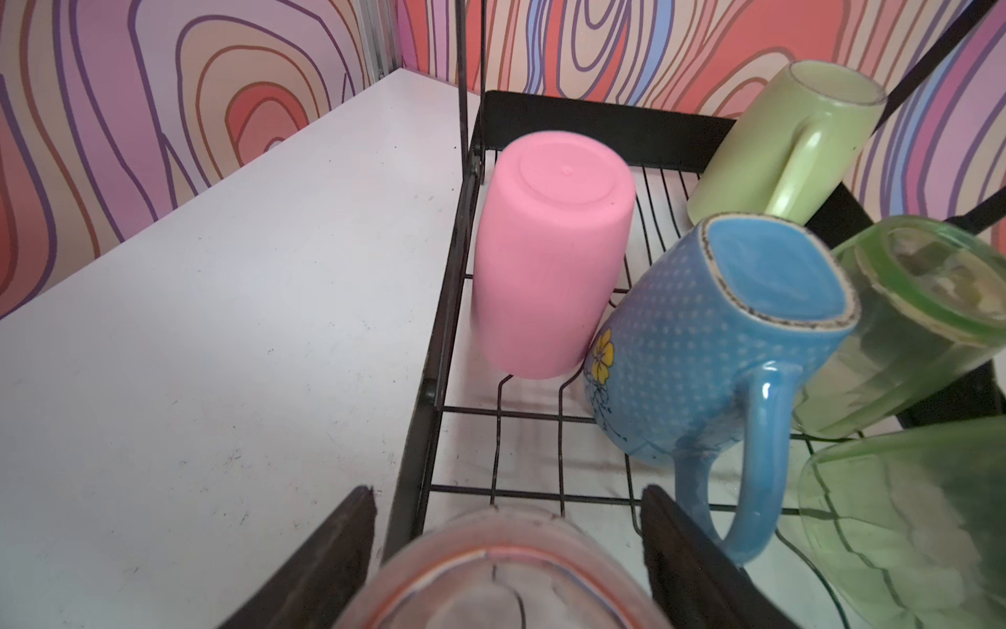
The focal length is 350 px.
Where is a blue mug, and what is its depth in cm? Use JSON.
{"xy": [728, 324], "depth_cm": 11.5}
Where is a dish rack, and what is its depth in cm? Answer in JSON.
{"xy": [504, 442], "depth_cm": 19.0}
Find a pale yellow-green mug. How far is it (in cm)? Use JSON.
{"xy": [787, 151], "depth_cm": 21.9}
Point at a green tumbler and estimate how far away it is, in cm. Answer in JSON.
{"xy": [903, 505], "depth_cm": 14.1}
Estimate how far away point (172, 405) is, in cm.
20.8
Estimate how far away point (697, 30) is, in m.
0.34
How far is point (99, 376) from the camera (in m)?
0.21
